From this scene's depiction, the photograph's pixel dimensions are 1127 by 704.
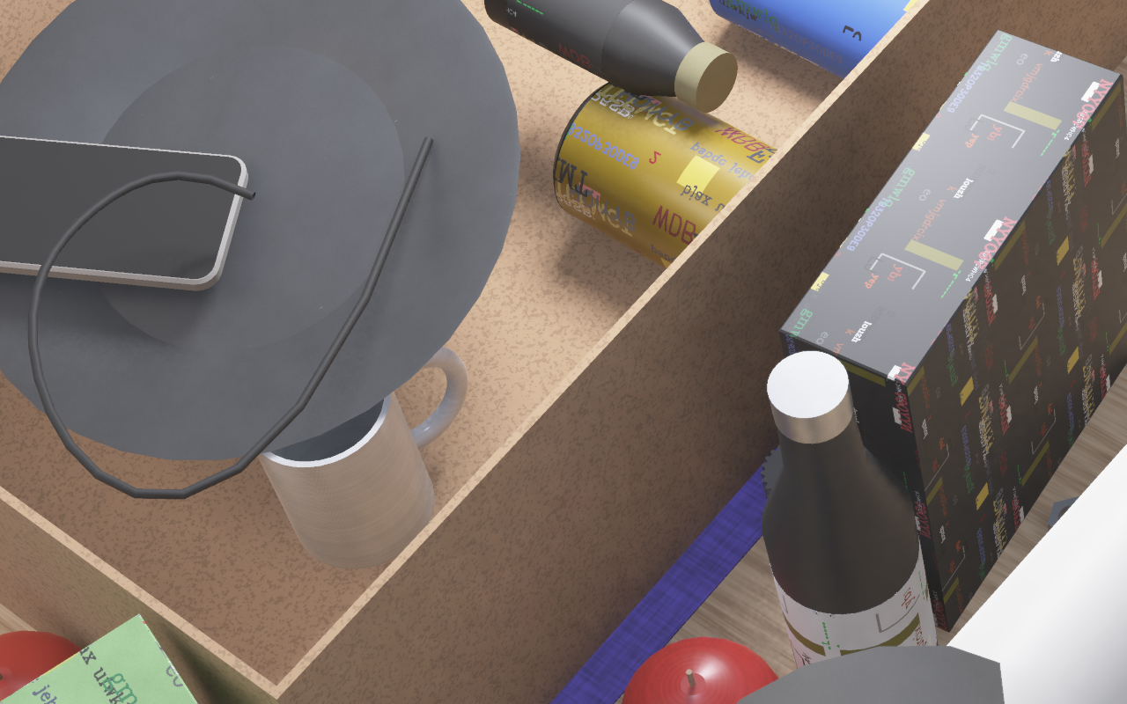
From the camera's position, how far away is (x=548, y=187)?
4.813 ft

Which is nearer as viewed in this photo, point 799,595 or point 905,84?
point 799,595

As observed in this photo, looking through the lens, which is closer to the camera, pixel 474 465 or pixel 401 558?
pixel 401 558

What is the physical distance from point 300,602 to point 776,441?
22.9 cm

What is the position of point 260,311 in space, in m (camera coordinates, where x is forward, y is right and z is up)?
(1.336, -0.137, 0.018)

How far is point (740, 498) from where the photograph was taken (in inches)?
52.81

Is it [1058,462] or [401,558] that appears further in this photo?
[1058,462]

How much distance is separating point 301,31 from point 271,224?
0.099 meters

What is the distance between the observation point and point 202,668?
1.179m

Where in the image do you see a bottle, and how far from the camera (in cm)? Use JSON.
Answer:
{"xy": [838, 524], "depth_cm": 112.9}

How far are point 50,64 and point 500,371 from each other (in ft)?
0.845

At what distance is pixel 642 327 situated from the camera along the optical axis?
47.59 inches

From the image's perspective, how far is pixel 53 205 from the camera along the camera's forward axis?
4.450 feet

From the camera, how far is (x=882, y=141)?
4.248ft

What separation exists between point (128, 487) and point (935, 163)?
1.159ft

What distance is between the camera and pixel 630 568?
1298 mm

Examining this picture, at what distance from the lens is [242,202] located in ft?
4.461

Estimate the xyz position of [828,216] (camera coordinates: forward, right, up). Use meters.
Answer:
(1.289, 0.116, 0.059)
